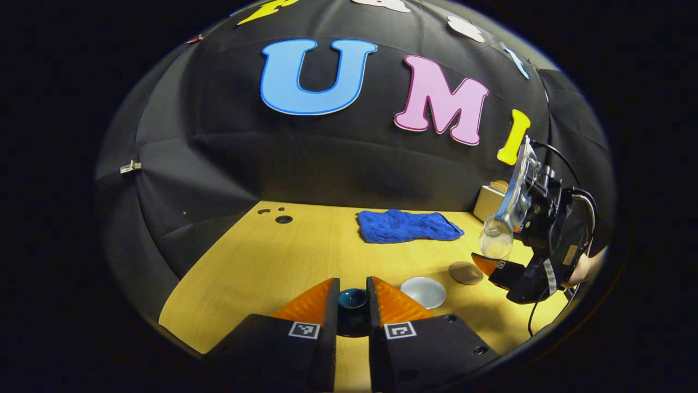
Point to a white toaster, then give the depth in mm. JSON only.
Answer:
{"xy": [488, 200], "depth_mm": 596}

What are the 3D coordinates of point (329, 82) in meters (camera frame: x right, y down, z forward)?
(-0.064, -0.363, 0.371)

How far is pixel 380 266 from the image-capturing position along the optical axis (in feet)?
1.191

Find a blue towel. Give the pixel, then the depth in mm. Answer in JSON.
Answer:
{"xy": [408, 226], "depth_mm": 524}

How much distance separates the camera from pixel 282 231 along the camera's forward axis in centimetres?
46.1

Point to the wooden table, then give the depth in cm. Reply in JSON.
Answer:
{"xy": [262, 262], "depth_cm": 32.1}

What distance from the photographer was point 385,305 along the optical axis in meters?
0.091

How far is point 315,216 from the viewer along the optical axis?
575mm

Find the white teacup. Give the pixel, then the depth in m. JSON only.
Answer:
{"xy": [422, 291], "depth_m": 0.248}

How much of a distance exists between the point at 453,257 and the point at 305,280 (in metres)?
0.373

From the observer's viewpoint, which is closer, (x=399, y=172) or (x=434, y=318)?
(x=434, y=318)

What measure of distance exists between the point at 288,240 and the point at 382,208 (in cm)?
37.8

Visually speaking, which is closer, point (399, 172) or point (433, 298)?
point (433, 298)

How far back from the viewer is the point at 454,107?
1.414 ft

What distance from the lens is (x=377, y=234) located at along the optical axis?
46.6cm

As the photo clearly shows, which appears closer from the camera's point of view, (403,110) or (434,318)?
(434,318)

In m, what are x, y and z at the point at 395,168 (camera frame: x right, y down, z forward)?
(0.141, -0.119, 0.564)

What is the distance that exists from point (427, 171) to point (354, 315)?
1.916 ft

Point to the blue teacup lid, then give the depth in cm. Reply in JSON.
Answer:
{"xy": [351, 299], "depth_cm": 11.6}

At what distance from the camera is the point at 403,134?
49.0 centimetres

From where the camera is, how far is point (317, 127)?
45.7 cm

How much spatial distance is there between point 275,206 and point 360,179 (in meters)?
0.331

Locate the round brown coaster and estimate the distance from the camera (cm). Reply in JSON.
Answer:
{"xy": [465, 271], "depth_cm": 32.7}
